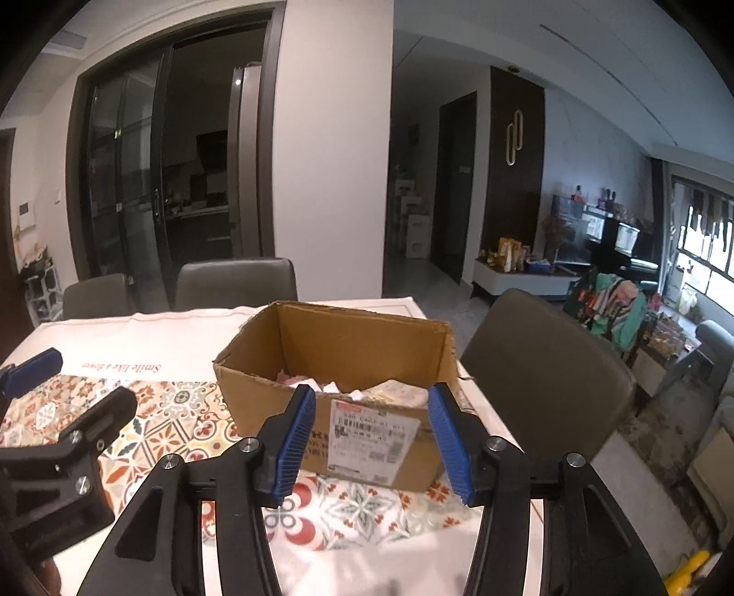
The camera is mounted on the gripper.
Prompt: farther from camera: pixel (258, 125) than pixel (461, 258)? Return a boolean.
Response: False

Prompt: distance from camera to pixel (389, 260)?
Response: 355 cm

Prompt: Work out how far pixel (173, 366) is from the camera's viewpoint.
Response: 45 cm

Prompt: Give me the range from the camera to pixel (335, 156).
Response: 124 cm

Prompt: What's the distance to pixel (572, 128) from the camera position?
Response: 192 cm

